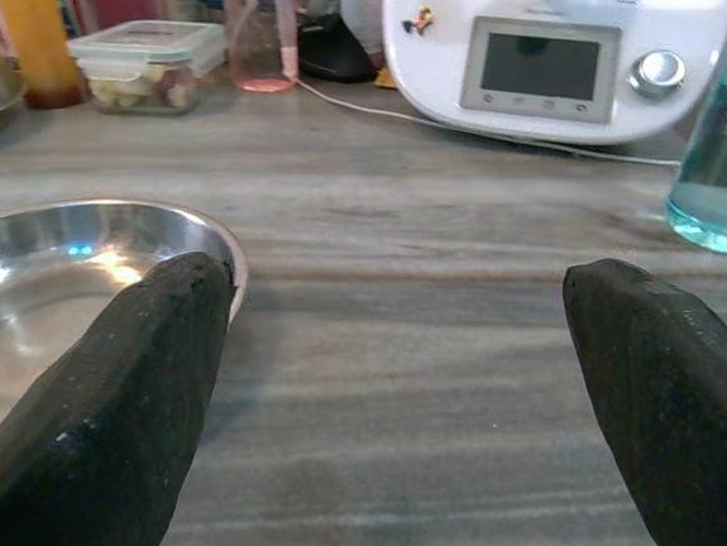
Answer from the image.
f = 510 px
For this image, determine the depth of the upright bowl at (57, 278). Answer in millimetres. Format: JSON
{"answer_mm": 246}
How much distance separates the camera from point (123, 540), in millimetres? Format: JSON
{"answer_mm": 64}
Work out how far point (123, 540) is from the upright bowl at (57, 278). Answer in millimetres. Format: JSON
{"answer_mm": 218}
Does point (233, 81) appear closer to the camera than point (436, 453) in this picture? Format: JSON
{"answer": false}
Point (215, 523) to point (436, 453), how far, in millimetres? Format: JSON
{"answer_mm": 78}
